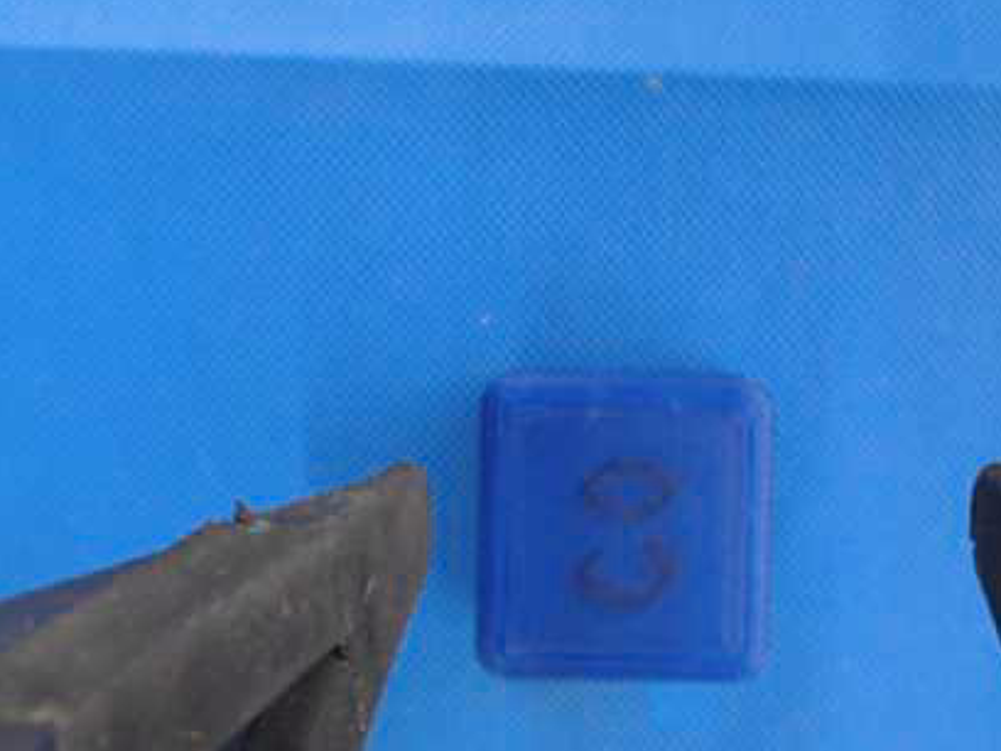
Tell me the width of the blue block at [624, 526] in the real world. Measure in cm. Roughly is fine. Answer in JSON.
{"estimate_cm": 4}

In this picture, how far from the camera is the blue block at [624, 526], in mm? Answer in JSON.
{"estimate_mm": 200}

